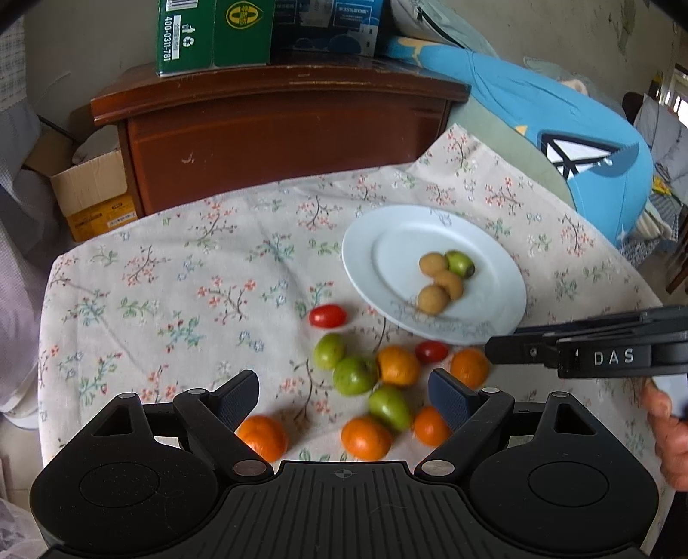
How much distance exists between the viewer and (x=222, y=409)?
0.335ft

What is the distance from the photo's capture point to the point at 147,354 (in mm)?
225

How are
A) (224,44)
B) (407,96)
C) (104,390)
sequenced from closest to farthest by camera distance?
(104,390)
(224,44)
(407,96)

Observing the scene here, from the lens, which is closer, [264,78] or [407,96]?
[264,78]

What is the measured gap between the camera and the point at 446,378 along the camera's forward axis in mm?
125

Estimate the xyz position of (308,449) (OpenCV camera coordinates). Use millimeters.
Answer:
(-25, 102, 198)

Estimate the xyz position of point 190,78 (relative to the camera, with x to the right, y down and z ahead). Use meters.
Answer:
(-0.147, -0.208, 0.227)

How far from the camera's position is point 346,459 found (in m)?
0.20

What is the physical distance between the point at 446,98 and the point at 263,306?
1.278 ft

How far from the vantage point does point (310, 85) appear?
29.4 centimetres

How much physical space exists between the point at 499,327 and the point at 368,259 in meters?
0.14

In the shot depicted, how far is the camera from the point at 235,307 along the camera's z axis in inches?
10.62

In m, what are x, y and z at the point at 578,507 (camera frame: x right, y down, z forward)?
(0.044, 0.039, 0.038)

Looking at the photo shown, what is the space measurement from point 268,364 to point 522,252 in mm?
353

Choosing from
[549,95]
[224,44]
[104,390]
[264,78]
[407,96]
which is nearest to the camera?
[104,390]

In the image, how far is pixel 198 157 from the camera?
308 millimetres

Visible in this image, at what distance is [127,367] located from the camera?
21.2 centimetres

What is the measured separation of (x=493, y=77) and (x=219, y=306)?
469 millimetres

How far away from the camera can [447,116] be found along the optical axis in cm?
44.1

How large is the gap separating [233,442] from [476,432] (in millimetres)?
62

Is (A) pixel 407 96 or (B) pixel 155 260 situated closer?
(B) pixel 155 260

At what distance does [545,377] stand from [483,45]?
559 mm

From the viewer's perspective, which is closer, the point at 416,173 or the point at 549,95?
the point at 549,95
